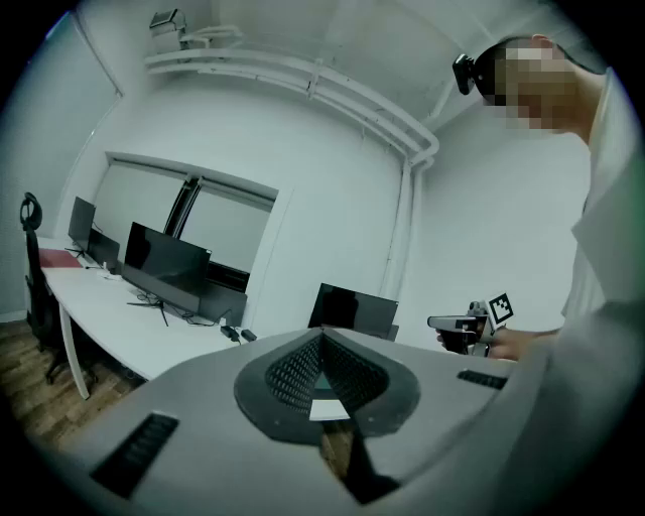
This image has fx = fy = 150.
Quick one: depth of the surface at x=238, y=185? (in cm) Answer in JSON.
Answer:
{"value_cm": 107.0}
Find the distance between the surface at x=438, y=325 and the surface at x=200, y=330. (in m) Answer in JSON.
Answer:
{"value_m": 1.054}
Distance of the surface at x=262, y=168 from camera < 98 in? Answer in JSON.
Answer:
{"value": true}
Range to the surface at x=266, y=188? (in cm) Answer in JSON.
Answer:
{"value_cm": 104.7}
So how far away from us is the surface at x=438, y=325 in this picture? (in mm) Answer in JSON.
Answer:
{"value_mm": 280}
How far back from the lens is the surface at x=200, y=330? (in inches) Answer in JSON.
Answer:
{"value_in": 26.3}
